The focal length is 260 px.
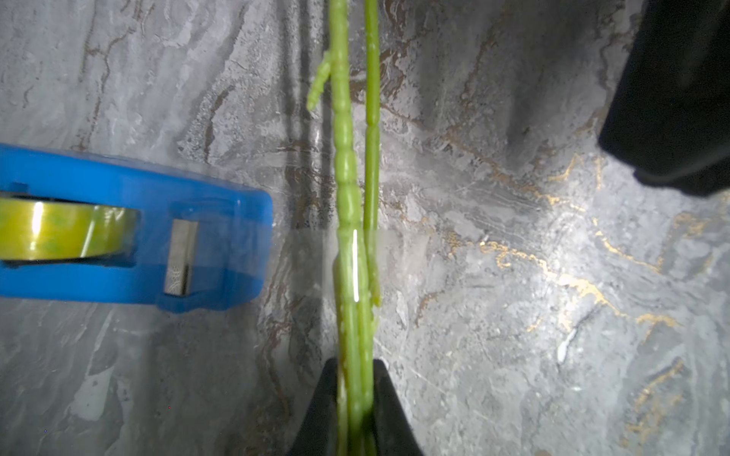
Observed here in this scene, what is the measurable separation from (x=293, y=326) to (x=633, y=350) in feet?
0.483

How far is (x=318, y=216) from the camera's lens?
0.121 metres

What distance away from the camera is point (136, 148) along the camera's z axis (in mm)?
133

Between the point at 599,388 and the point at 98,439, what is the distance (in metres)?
0.255

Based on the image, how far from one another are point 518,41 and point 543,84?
0.020 m

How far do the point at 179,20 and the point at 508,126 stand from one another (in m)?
0.163

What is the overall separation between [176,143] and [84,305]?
0.339ft

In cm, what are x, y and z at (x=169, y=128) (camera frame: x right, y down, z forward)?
(-9.7, -4.2, 13.0)

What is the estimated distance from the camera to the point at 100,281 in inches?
3.79

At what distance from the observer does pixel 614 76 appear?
0.333 feet

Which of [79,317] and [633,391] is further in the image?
[79,317]

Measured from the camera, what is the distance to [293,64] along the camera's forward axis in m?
0.119

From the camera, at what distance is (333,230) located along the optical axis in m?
0.120

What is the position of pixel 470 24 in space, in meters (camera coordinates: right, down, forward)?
(0.047, -0.076, 0.108)

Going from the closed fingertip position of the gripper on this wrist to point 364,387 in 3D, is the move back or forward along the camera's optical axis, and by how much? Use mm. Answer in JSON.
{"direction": "back", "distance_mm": 24}

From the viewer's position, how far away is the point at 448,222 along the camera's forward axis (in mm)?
113

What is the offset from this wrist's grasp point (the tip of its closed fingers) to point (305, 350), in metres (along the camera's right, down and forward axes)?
(-0.027, 0.011, 0.030)

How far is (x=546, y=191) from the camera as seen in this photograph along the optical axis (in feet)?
0.351

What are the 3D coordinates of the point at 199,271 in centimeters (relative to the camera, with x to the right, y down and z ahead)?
(-5.8, 1.9, 9.2)

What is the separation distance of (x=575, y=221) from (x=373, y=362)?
0.321 feet

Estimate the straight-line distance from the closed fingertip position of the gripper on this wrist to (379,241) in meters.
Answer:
0.046

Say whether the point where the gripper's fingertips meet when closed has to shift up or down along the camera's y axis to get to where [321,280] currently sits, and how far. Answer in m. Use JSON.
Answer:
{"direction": "up", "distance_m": 0.022}

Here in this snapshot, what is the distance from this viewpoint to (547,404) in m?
0.111

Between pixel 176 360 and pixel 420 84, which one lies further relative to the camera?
pixel 176 360
